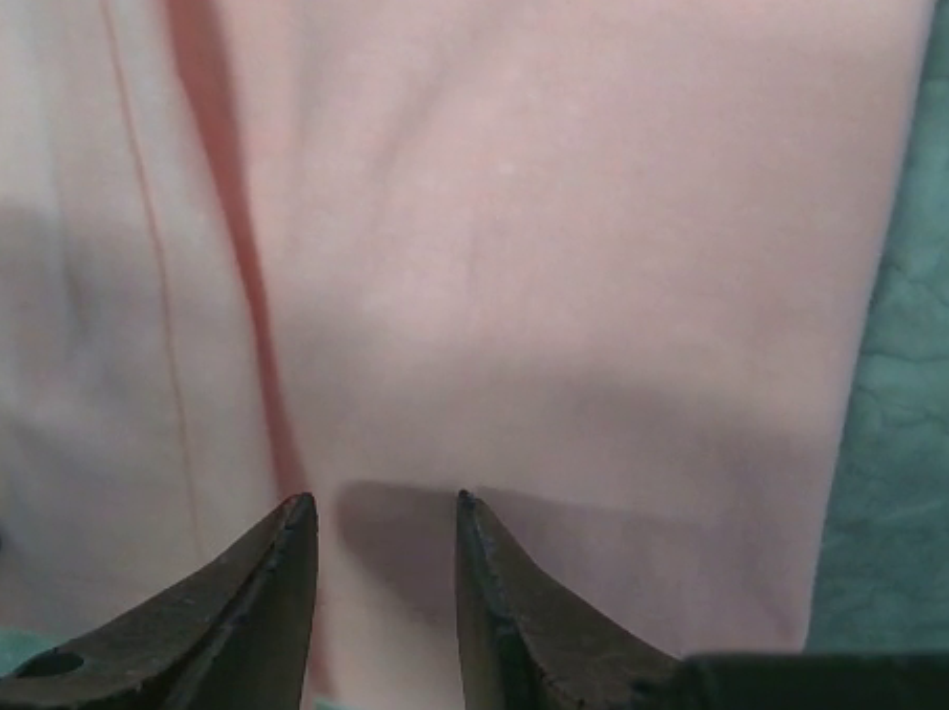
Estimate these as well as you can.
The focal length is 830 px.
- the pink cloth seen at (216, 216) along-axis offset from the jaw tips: 39 millimetres
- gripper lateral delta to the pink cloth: 30 millimetres to the left
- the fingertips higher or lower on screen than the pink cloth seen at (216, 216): lower
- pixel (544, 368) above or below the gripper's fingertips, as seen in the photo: above
